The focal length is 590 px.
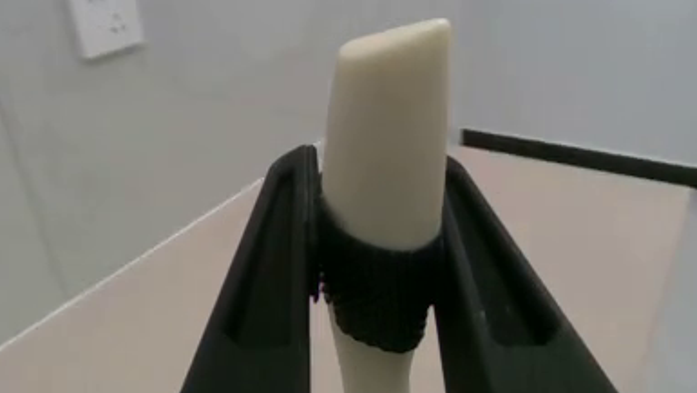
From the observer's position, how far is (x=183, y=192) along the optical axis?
0.839 meters

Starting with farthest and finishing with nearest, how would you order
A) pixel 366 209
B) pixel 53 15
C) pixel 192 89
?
pixel 192 89 > pixel 53 15 > pixel 366 209

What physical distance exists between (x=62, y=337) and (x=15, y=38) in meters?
0.338

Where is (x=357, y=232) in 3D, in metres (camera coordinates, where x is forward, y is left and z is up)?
(0.090, -0.001, -0.006)

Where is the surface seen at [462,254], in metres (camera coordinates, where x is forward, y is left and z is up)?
(0.089, -0.017, -0.009)

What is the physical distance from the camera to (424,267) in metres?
0.092

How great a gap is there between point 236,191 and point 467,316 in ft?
2.895

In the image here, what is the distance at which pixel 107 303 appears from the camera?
0.729 meters

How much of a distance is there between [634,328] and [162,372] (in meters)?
0.522

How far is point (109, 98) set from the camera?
70.1 cm

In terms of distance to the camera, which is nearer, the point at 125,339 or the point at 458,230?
the point at 458,230

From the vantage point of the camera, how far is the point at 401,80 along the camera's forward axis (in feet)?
0.259

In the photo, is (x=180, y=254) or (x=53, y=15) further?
(x=180, y=254)

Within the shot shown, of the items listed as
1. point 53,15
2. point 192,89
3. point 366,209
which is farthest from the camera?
point 192,89

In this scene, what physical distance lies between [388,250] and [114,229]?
0.721 meters

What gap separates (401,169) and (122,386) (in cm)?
61.2

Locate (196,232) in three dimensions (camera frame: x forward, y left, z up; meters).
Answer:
(0.854, 0.222, -0.054)

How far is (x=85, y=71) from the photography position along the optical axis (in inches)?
26.22

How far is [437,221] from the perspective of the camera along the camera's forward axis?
9.2 cm

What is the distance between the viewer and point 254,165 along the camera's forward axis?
964mm

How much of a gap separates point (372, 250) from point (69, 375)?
64.2cm

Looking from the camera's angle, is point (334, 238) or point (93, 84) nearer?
point (334, 238)

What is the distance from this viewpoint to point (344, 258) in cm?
9.3
